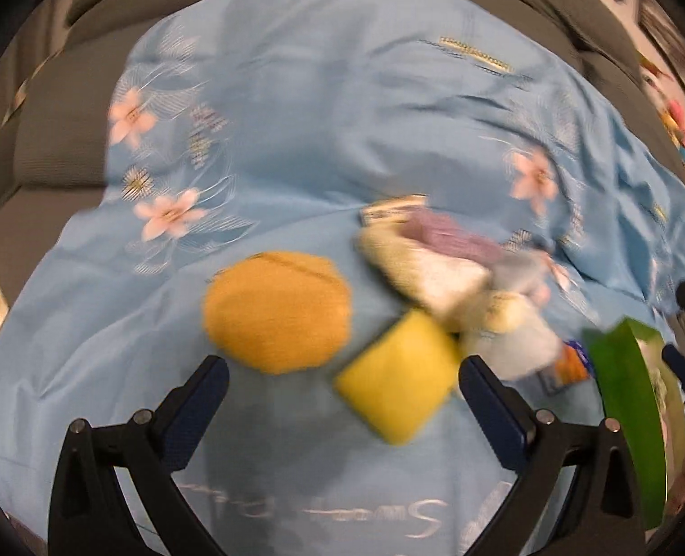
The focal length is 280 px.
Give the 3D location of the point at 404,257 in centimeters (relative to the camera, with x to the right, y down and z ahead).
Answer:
(5.5, -1.8, 23.9)

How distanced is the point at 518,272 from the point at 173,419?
221 millimetres

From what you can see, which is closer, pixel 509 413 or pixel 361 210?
pixel 509 413

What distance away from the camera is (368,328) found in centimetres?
24.1

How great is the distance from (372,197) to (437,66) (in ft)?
0.685

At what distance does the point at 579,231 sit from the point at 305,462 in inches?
19.96

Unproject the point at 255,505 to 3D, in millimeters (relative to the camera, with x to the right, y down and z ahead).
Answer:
(-56, 145, 125)

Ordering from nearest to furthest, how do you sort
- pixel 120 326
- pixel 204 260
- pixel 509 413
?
1. pixel 509 413
2. pixel 120 326
3. pixel 204 260

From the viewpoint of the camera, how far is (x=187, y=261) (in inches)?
10.51

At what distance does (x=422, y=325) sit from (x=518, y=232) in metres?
0.266

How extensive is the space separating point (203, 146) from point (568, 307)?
57.2 centimetres

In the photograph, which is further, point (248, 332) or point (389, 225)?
point (389, 225)

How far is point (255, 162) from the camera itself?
0.342 metres

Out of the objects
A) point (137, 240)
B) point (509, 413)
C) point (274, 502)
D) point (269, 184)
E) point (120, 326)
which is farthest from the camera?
point (269, 184)

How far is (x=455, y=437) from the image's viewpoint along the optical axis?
6.85 inches

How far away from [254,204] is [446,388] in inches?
12.79

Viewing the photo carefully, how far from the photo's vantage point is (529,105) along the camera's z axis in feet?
0.864

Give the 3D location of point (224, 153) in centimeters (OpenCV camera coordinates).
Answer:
(-16.8, -17.7, 33.8)

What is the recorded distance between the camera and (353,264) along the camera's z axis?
296 mm

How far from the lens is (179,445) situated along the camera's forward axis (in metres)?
0.063

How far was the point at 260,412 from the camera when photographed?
174mm

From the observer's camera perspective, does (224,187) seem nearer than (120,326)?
No

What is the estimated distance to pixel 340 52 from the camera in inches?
10.24
